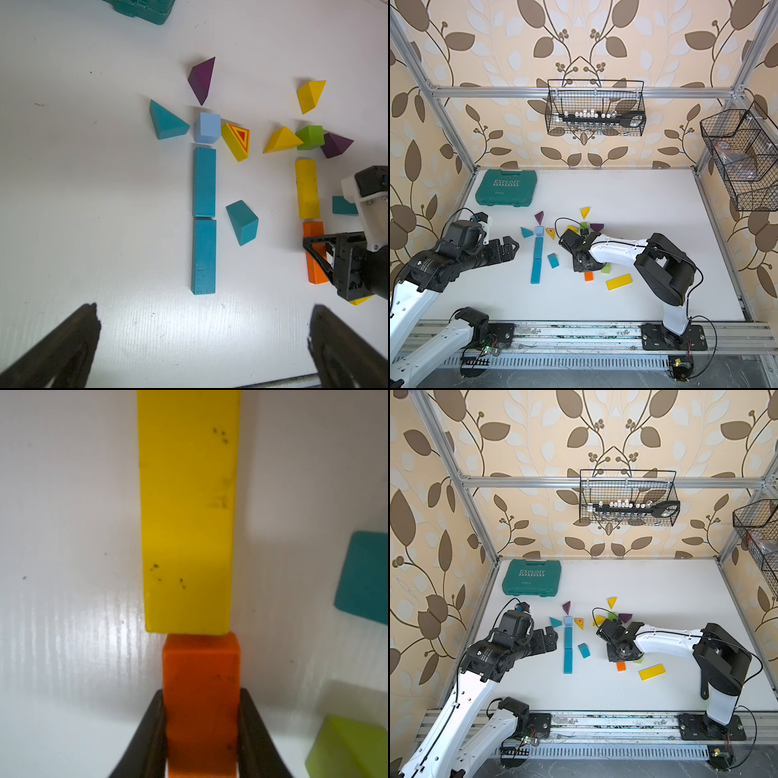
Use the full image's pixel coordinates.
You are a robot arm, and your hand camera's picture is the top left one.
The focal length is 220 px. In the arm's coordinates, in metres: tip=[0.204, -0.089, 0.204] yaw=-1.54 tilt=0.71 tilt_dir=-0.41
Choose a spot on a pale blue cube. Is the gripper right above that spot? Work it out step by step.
Pale blue cube: at (207, 128)
Spot straight below the gripper: (152, 261)
Gap right in the picture ≈ 0.062 m
Gap up in the picture ≈ 0.161 m
Picture right, in the arm's axes = (cos(yaw), sin(yaw)) = (cos(-1.54), sin(-1.54)) = (0.031, -1.000)
Picture up, in the arm's axes = (-sin(yaw), cos(yaw)) = (1.000, 0.031)
Move = gap right * picture right + gap up * picture up = 0.062 * (0.031, -1.000) + 0.161 * (1.000, 0.031) = (0.163, -0.057) m
Target = tip + move = (0.204, -0.089) + (0.163, -0.057) = (0.367, -0.146) m
Length of the move = sqrt(0.163^2 + (-0.057)^2) = 0.173 m
Lined up (within 0.02 m)? 0.173 >= 0.02, so no
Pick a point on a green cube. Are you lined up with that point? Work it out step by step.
Green cube: at (310, 136)
Spot straight below the gripper: (152, 261)
Gap right in the picture ≈ 0.235 m
Gap up in the picture ≈ 0.173 m
Picture right, in the arm's axes = (cos(yaw), sin(yaw)) = (cos(-1.54), sin(-1.54)) = (0.031, -1.000)
Picture up, in the arm's axes = (-sin(yaw), cos(yaw)) = (1.000, 0.031)
Move = gap right * picture right + gap up * picture up = 0.235 * (0.031, -1.000) + 0.173 * (1.000, 0.031) = (0.180, -0.230) m
Target = tip + move = (0.204, -0.089) + (0.180, -0.230) = (0.384, -0.319) m
Length of the move = sqrt(0.180^2 + (-0.230)^2) = 0.292 m
Lined up (within 0.02 m)? 0.292 >= 0.02, so no
